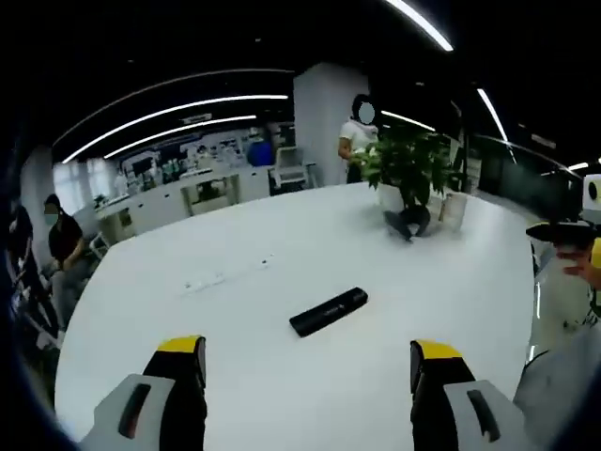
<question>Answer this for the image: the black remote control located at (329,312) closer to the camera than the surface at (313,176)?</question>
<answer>Yep.</answer>
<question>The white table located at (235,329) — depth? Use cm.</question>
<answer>30 cm.</answer>
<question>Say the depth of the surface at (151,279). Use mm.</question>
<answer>407 mm.</answer>
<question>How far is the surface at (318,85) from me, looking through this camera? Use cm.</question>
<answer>205 cm.</answer>
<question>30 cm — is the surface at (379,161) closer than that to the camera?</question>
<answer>Nope.</answer>
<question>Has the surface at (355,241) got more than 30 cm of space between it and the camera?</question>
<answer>Yep.</answer>
